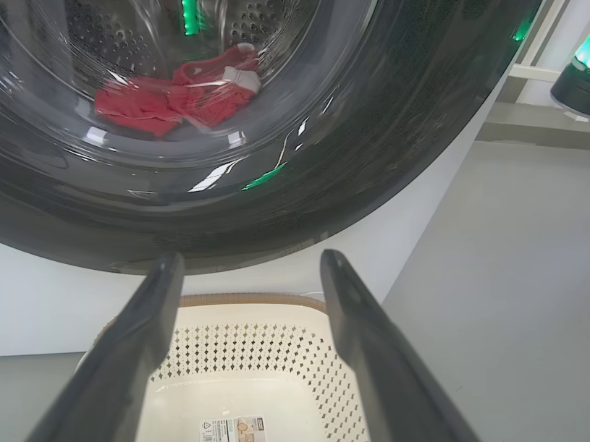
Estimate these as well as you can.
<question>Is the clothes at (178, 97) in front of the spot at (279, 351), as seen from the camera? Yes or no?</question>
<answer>yes</answer>
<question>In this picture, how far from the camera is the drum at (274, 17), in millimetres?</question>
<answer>322 mm</answer>
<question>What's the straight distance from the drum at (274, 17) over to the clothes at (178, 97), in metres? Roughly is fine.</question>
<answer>0.12 m</answer>
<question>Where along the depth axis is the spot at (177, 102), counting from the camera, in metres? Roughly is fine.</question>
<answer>0.34 m</answer>
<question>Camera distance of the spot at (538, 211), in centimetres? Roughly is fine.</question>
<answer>107 cm</answer>
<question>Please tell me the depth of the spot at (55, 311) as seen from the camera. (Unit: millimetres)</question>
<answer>382 mm</answer>
